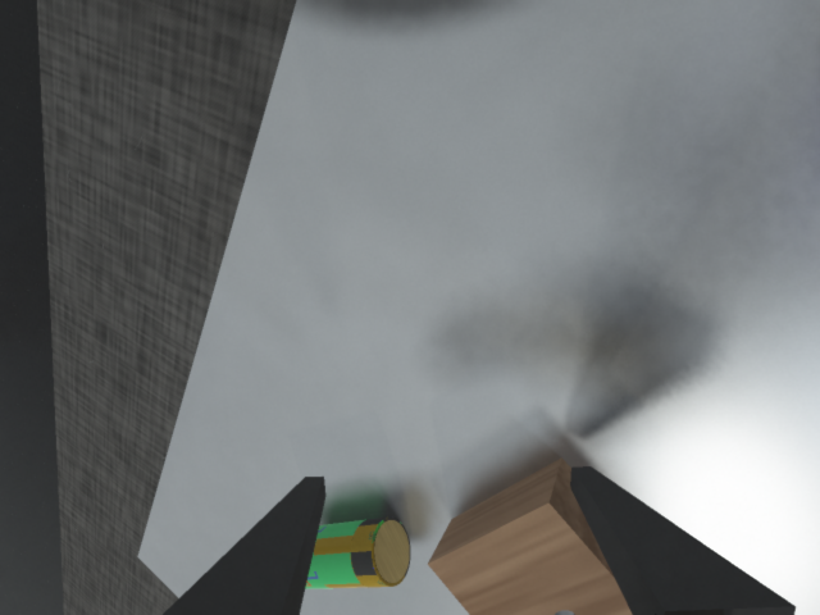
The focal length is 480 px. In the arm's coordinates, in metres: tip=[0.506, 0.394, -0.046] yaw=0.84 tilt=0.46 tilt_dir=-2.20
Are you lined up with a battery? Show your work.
Battery: at (360, 555)
Going straight down, the gripper lands at: (478, 430)
Offset right in the picture ~ -0.041 m
Offset up in the picture ~ -0.053 m
Picture right, in the arm's axes = (cos(yaw), sin(yaw)) = (cos(0.84), sin(0.84)) = (0.667, 0.745)
Picture up, in the arm's axes = (-sin(yaw), cos(yaw)) = (-0.745, 0.667)
Move = offset right * picture right + offset up * picture up = -0.041 * (0.667, 0.745) + (-0.053) * (-0.745, 0.667) = (0.012, -0.066) m
Goal = tip + move = (0.506, 0.394) + (0.012, -0.066) = (0.518, 0.328) m
Length of the move = sqrt(0.012**2 + (-0.066)**2) = 0.067 m
Lined up (within 0.02 m)? 0.067 >= 0.02, so no
